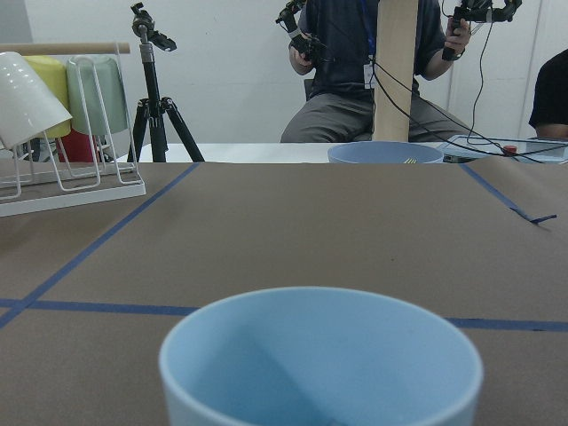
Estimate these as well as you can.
Of the point at (353, 167) and the point at (342, 48), nearest the camera position is the point at (353, 167).
The point at (412, 29) sits 1092 millimetres from the camera.
In the real scene, the point at (110, 211) and the point at (434, 55) are separated by 1421 millimetres, point to point.
The point at (6, 238) has a depth from the camera of 391 millimetres.
As for the point at (434, 55) and the point at (215, 188), the farther away is the point at (434, 55).
Taking depth into account, the point at (6, 238) and the point at (412, 29) are 1057 millimetres apart.
The point at (110, 211) has a depth from the camera of 453 millimetres.
